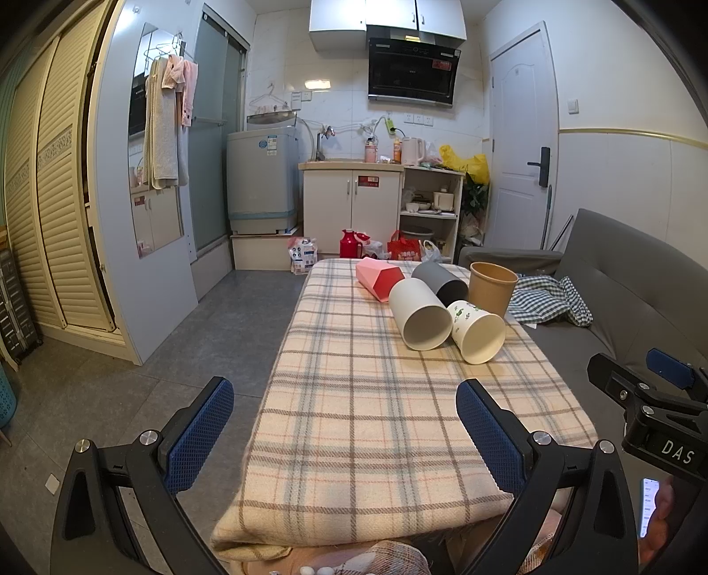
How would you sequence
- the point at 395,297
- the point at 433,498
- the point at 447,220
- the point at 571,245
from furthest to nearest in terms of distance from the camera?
1. the point at 447,220
2. the point at 571,245
3. the point at 395,297
4. the point at 433,498

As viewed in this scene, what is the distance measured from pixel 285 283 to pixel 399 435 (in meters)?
1.676

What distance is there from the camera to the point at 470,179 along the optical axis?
6.001 feet

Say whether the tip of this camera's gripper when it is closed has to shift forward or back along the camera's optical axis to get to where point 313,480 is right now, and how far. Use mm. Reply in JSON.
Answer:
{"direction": "forward", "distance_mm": 62}

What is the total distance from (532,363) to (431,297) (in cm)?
18.8

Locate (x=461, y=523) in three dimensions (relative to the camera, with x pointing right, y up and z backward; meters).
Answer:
(0.094, -0.177, -0.149)

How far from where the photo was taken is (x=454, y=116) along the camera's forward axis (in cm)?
181.7

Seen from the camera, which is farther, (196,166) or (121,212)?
(196,166)

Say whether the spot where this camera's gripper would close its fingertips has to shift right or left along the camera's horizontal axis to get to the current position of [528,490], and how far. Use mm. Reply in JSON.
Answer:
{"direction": "right", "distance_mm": 46}

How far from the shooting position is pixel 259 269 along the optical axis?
2.035 meters

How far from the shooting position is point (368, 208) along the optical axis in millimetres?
1888

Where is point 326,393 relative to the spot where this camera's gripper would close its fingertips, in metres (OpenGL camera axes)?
(-0.019, -0.064, -0.156)

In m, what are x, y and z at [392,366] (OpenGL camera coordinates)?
(0.060, -0.079, -0.331)

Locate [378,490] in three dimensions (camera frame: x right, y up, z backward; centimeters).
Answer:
(2.8, -15.4, -18.4)

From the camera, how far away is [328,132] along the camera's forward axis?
6.187ft

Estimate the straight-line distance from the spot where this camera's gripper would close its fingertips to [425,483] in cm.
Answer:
14.8

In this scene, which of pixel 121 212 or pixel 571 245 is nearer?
pixel 121 212

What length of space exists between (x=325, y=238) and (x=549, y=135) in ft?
5.702

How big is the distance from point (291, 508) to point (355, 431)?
99 millimetres

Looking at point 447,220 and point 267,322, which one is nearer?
point 267,322

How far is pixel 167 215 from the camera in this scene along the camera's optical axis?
1.139 metres

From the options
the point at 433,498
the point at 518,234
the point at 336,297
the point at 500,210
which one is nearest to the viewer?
the point at 433,498

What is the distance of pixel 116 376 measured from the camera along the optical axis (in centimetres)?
88.4

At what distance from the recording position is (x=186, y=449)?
6.6 centimetres

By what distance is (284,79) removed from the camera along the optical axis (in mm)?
1739

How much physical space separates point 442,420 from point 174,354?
123.2cm

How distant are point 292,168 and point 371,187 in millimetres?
600
